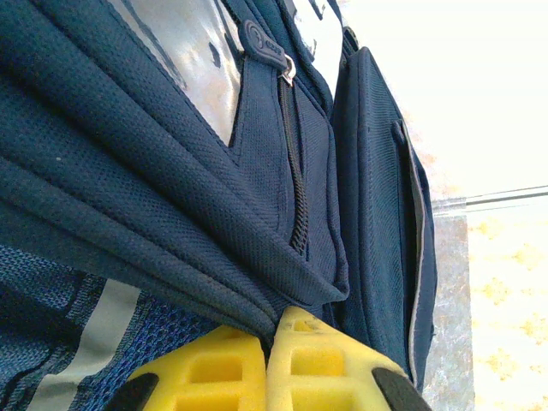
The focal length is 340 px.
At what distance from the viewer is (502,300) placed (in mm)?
685

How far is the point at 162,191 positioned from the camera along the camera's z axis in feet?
0.209

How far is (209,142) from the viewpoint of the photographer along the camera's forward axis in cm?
7.1

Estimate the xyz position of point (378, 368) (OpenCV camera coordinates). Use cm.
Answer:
(2.0, 3.0, 6.2)

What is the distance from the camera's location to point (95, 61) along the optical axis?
5.5cm

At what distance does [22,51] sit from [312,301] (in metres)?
0.086

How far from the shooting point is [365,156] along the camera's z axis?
17.9cm

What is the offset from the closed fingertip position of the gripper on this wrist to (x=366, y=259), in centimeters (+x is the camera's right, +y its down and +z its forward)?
(4.2, -1.1, 5.7)

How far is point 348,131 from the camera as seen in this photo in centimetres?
19.0

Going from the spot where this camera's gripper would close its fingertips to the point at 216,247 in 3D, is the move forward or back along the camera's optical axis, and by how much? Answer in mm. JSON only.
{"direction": "back", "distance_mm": 21}

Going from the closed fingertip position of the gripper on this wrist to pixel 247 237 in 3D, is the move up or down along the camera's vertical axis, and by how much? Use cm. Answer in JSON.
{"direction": "up", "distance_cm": 2.8}

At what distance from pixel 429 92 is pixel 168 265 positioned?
57.2 cm

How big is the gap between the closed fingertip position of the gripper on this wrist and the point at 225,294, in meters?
0.031

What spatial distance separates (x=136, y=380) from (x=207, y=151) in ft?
0.149

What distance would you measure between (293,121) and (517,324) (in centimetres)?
74.9

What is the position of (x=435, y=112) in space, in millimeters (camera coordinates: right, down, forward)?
(279, -158, 564)

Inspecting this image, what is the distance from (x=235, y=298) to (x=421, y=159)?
58.2 cm

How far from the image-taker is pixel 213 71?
3.98 inches

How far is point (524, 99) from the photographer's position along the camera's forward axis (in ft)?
1.662

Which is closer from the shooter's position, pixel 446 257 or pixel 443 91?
pixel 443 91

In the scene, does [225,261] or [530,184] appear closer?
[225,261]

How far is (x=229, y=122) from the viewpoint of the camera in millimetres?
100

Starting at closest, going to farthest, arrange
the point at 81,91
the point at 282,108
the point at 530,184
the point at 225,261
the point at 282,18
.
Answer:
the point at 81,91, the point at 225,261, the point at 282,108, the point at 282,18, the point at 530,184

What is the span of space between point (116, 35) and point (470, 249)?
0.874 metres

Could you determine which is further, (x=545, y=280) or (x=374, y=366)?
(x=545, y=280)

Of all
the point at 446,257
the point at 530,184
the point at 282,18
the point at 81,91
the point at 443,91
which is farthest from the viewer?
the point at 530,184

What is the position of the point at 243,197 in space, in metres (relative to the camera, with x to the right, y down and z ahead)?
(-0.006, -0.002, 0.079)
